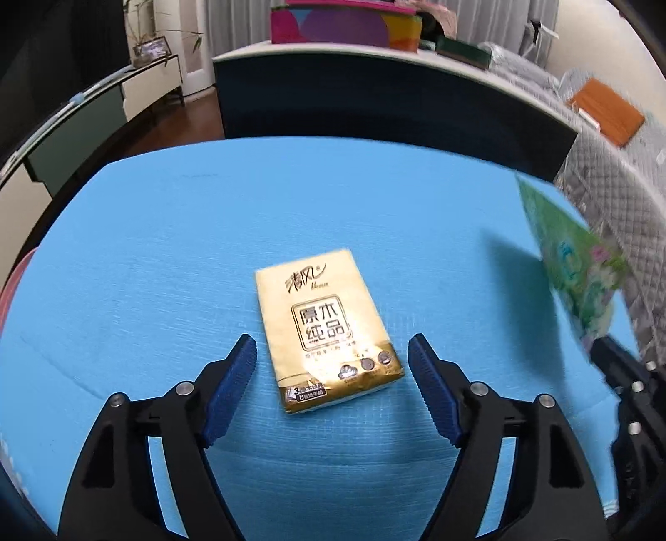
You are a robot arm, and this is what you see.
Find the depth of the gold pack seen at (326, 337). Measure in cm. A rough figure will do. Tell me briefly.
=> 11 cm, roughly.
Where along the depth axis is point (384, 256), counting from the camera? Measure in cm. A rough figure will do. Tell me briefly.
=> About 17 cm from the camera.
Is point (220, 474) farther from the camera than point (243, 167), or is it the other way around? Tell me briefly.
=> Point (243, 167) is the more distant one.
How far back from the lens is point (462, 177)? Measure in cm. A rough figure will do. Tell me briefly.
=> About 24 cm from the camera.
What is the true 3D distance from the gold pack seen at (326, 337) to point (243, 167)? Measure in cm. A rough figure will do. Tell me briefly.
=> Looks like 19 cm.
What's the spatial distance between point (396, 377) and point (462, 177)? Measure in cm. A rough figure will do. Tell me briefly.
=> The distance is about 23 cm.
